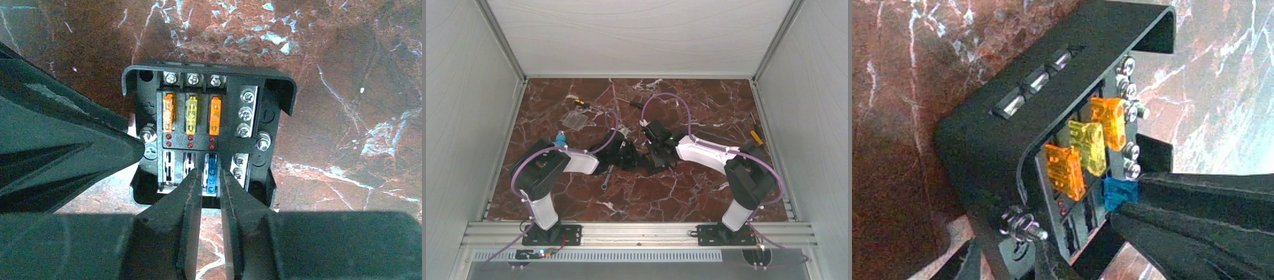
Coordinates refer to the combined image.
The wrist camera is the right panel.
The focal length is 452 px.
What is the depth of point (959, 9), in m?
0.121
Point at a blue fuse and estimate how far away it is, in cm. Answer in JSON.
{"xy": [1122, 191], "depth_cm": 16.7}
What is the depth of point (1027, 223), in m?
0.145
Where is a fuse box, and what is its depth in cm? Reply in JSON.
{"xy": [1007, 131], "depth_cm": 11.7}
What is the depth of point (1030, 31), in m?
0.146
